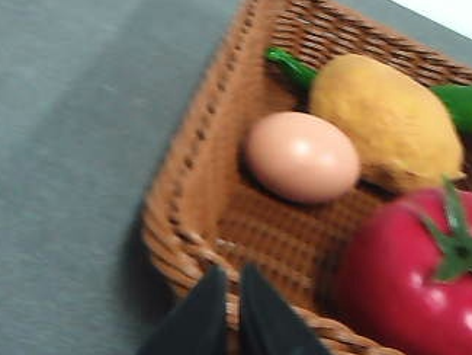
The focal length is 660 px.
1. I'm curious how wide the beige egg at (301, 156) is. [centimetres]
5.8 centimeters
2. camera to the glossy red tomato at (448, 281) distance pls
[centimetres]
23.4 centimeters
